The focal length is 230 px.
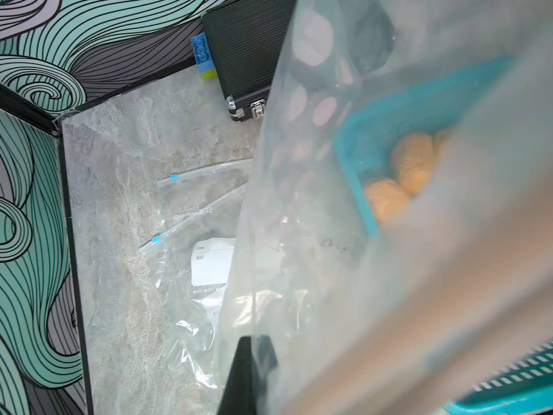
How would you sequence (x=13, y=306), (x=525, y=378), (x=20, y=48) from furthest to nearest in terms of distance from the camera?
(x=20, y=48)
(x=13, y=306)
(x=525, y=378)

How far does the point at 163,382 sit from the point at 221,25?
609mm

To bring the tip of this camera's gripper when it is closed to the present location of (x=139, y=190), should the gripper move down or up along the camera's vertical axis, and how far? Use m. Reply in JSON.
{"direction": "up", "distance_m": 0.085}

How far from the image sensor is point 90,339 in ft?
1.306

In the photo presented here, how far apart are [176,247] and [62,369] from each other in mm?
305

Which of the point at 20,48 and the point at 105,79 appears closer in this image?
the point at 20,48

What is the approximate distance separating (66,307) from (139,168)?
1.021ft

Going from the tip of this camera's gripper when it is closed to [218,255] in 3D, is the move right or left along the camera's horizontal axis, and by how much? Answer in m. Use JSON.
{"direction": "left", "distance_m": 0.091}

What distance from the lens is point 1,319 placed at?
1.067 feet

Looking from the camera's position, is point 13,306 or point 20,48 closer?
point 13,306

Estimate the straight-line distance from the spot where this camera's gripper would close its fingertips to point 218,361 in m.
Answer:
0.353

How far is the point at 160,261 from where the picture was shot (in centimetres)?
41.7

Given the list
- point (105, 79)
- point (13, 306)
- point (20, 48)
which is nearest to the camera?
point (13, 306)

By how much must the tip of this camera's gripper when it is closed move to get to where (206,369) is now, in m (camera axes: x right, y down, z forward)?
(-0.110, 0.203, 0.283)

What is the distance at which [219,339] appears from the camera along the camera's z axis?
0.383 m

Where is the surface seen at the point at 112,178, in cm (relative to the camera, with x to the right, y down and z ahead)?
(-34.8, -5.7, 45.8)

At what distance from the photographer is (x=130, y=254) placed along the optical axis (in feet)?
1.389

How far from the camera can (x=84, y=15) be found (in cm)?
38.1

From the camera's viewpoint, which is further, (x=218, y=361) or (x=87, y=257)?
(x=87, y=257)

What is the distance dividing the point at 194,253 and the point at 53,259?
329mm

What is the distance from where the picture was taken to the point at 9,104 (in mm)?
431

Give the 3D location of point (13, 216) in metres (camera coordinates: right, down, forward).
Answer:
(-0.496, 0.016, 0.387)

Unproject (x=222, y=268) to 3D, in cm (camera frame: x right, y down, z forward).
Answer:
(-9.3, 9.7, 38.6)

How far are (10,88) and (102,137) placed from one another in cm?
19.1

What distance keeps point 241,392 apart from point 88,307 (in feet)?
1.674

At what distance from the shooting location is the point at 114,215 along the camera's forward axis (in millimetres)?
441

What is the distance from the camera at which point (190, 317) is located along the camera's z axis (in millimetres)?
395
